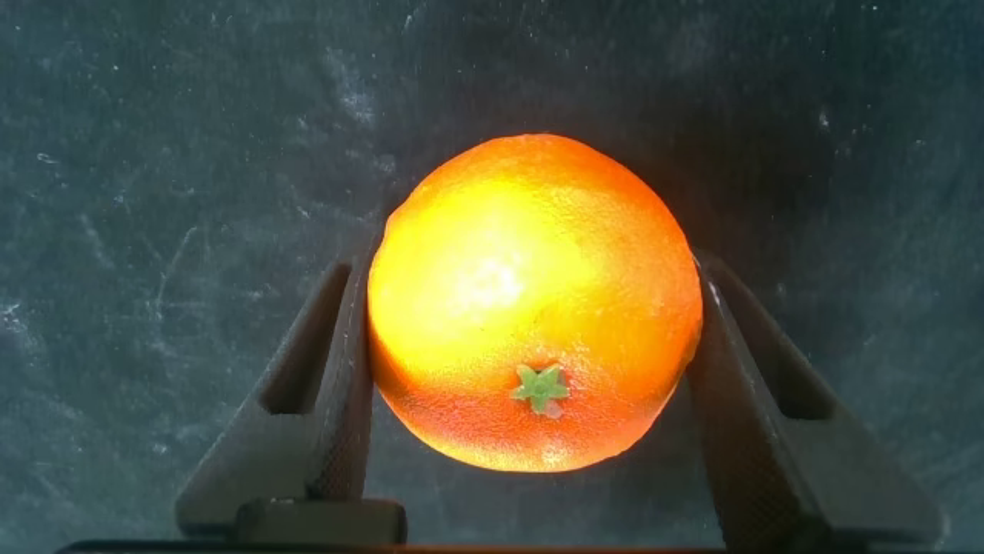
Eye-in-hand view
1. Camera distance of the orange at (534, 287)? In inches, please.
Roughly 3.3 in from the viewpoint.
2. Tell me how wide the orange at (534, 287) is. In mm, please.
Roughly 65 mm.
